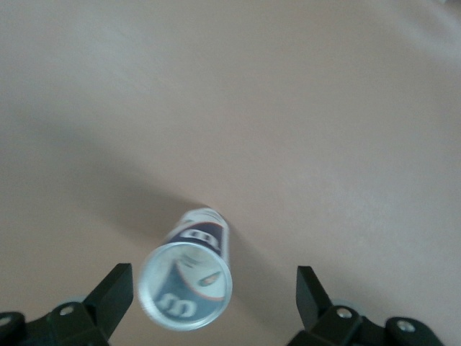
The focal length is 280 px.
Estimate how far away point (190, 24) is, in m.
0.427
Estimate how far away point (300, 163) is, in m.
0.437
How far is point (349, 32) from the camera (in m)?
0.430
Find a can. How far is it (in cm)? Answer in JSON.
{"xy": [184, 285], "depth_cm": 25.9}
